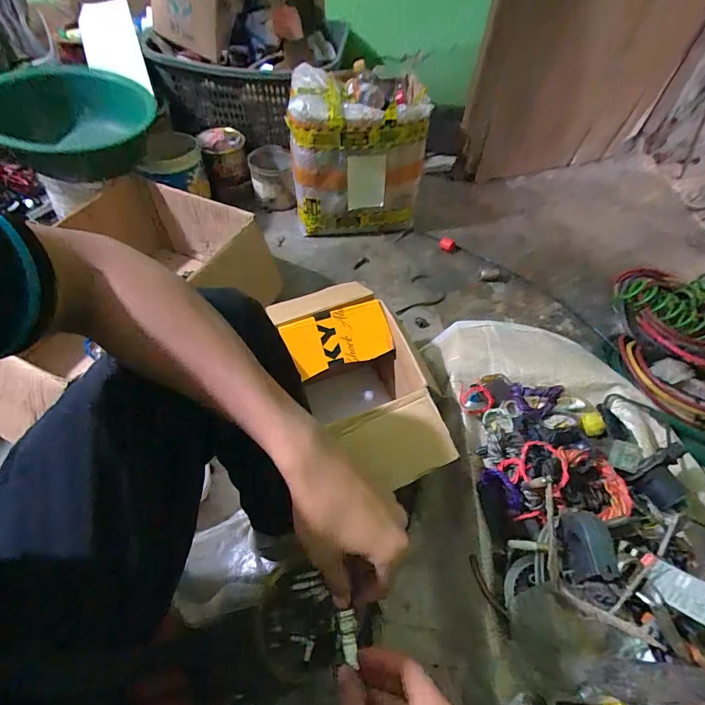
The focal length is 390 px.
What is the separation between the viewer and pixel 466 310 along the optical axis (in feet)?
3.34

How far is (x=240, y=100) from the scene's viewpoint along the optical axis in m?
1.12

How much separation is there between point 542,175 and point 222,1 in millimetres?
1174

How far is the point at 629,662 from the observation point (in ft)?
1.33

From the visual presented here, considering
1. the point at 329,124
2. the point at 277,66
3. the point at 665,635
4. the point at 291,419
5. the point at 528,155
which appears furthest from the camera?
the point at 528,155

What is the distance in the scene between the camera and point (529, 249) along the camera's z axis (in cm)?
112.9

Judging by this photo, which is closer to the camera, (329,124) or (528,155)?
(329,124)

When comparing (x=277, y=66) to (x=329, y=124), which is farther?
(x=277, y=66)

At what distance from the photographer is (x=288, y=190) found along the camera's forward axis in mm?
1147

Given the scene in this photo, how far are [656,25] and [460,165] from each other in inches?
24.07

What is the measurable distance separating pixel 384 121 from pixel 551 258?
60.6 cm

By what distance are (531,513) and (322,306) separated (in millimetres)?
468

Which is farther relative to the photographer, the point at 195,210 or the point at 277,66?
the point at 277,66

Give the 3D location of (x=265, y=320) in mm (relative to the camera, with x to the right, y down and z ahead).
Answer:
(-94, -34, 419)

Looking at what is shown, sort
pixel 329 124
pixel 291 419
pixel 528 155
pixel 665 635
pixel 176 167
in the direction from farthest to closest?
pixel 528 155, pixel 176 167, pixel 329 124, pixel 665 635, pixel 291 419

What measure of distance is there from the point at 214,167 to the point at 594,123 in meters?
1.23

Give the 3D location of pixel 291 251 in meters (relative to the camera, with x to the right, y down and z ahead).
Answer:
(-0.174, -0.289, 1.121)

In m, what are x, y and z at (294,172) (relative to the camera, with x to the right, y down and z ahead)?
(-0.156, -0.485, 1.051)

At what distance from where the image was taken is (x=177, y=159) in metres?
1.00

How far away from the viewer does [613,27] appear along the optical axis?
1.08m

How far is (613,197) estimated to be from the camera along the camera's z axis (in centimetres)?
129.9

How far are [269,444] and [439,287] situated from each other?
88.3 cm

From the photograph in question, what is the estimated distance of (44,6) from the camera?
52.62 inches
